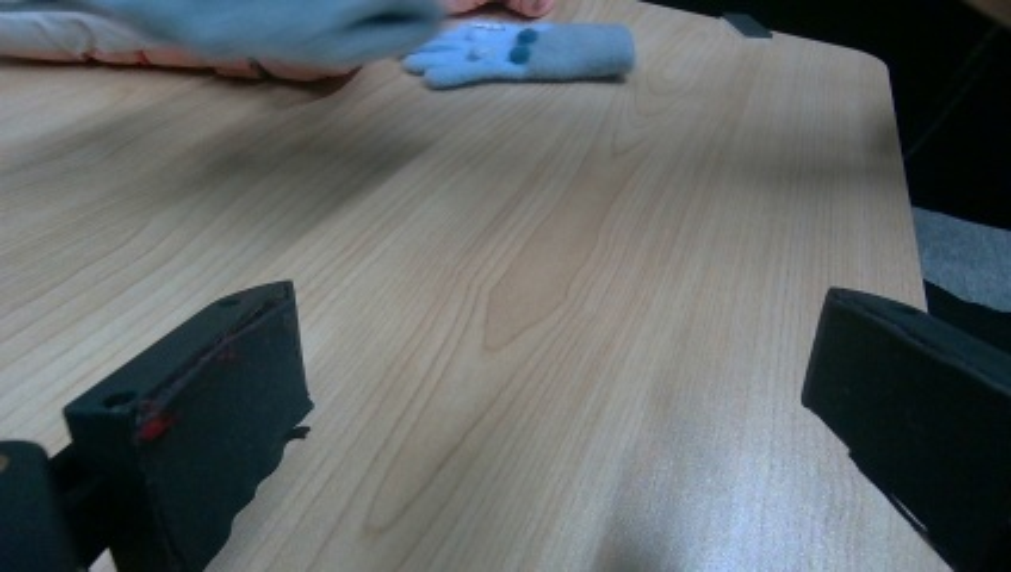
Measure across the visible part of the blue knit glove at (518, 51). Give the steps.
Physical span ≈ 12.6 cm
Edges: (406, 58), (632, 44)
Apparent span = sqrt((632 - 406)^2 + (58 - 44)^2) = 226 px
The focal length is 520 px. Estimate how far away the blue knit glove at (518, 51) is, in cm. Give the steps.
Depth = focal length * physical span / apparent span = 520 * 12.6 / 226 = 29.0 cm
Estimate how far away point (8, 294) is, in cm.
15.4
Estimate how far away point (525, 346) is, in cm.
15.5
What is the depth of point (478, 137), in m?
0.240
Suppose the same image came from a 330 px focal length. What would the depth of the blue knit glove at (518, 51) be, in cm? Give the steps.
Depth = focal length * physical span / apparent span = 330 * 12.6 / 226 = 18.4 cm
